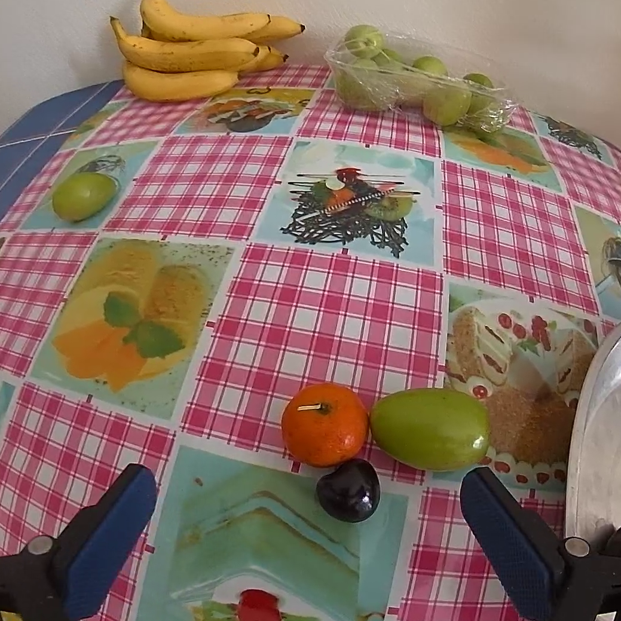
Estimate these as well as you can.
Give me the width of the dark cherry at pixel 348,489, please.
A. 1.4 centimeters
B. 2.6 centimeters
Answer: B.
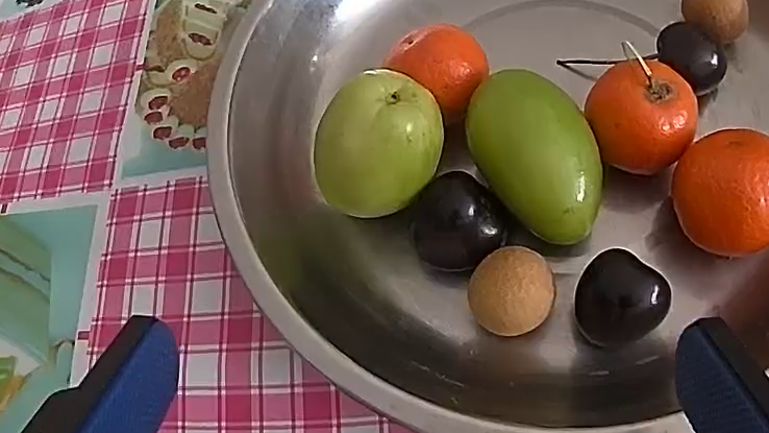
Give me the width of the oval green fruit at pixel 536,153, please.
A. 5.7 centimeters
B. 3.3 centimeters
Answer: B.
